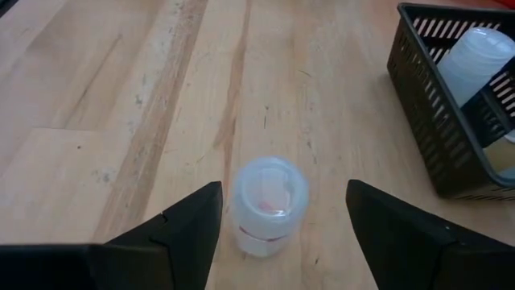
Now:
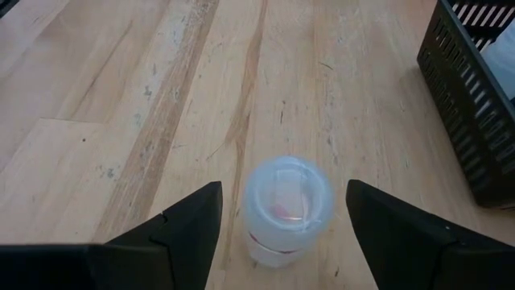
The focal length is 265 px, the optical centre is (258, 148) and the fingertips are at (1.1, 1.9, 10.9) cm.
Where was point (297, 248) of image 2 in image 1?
[281, 235]
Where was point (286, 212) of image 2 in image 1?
[271, 206]
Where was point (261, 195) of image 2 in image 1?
[249, 192]
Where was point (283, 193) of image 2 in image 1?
[268, 190]
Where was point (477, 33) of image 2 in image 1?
[436, 44]
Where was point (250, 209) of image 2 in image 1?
[239, 205]
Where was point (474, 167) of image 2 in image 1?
[434, 163]
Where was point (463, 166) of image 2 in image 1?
[426, 162]
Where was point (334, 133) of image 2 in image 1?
[313, 135]
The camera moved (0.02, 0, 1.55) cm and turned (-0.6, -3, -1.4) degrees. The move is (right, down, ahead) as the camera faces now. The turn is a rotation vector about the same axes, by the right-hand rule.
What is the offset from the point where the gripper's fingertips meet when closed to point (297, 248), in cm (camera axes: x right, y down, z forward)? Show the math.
Same point in image 1: (281, 235)
Lens distortion: small
Without the rotation = (281, 235) rotated by (0.6, 3, 1.4) degrees = (293, 233)
Disparity in y = 233 - 248 = -15 px
Pixels from centre = 233 - 148 = 85 px
Depth = (focal length × move down - pixels from centre × move ahead) / disparity = (265 × 0 - 85 × 1.55) / (-15) = (0 - 131.75) / (-15) = -131.75 / (-15) = 8.8 cm
Right of the camera = (x - centre x) × depth / focal length = (297 - 258) × 8.8 / 265 = 1.3 cm
Down from the camera = (y - centre y) × depth / focal length = (248 - 148) × 8.8 / 265 = 3.3 cm
Offset = (right, down, depth) - fingertips = (1.3, 3.3, 8.8) - (1.1, 1.9, 10.9) = (0.2, 1.4, -2.1) cm
Between the fingers? maybe
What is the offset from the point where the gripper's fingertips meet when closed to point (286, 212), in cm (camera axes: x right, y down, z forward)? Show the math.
Same point in image 1: (271, 206)
Lens distortion: small
Without the rotation = (271, 206) rotated by (0.6, 3, 1.4) degrees = (284, 204)
Disparity in y = 204 - 212 = -8 px, too small to triangulate
Depth by eye ≈ 9.0 cm
Right of the camera = (x - centre x) × depth / focal length = (286 - 258) × 9.0 / 265 = 1.0 cm
Down from the camera = (y - centre y) × depth / focal length = (212 - 148) × 9.0 / 265 = 2.2 cm
Offset = (right, down, depth) - fingertips = (1.0, 2.2, 9.0) - (1.1, 1.9, 10.9) = (-0.1, 0.3, -1.9) cm
Between the fingers? yes
